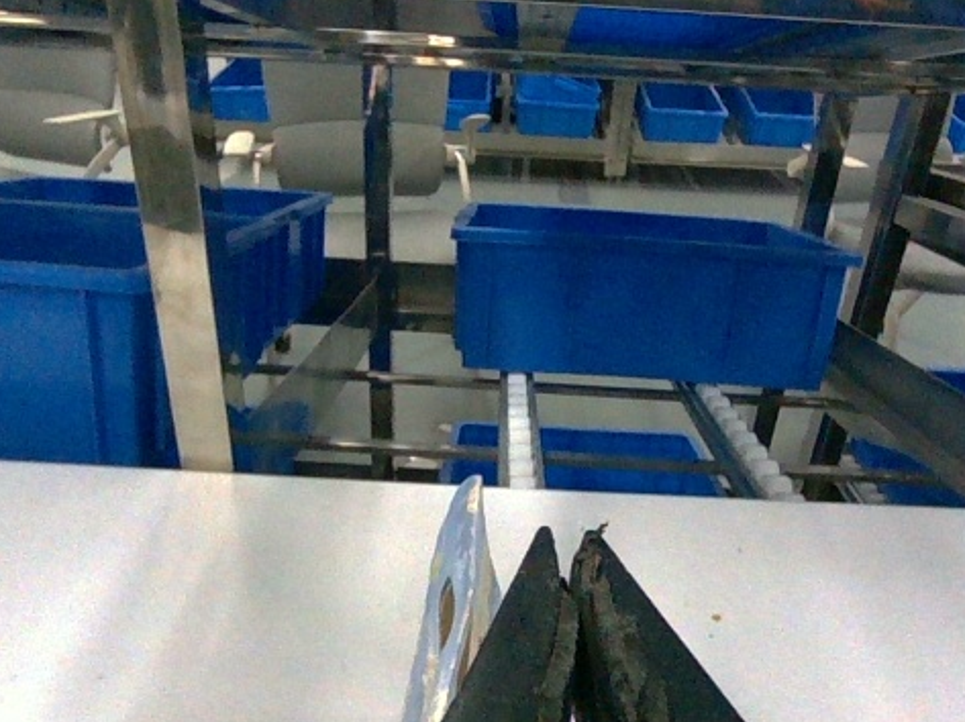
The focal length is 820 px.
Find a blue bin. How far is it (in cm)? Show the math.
Pixel: (525, 306)
Edge pixels: (458, 284), (837, 307)
Size in pixels = √((837 − 458)² + (307 − 284)²) = 380 px
Actual size ≈ 42.3 cm
Depth = focal length × actual size ÷ size in pixels = 820 × 42.3 ÷ 380 = 91.3 cm
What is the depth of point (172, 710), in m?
0.406
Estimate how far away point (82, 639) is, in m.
0.443
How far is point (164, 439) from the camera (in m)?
0.645
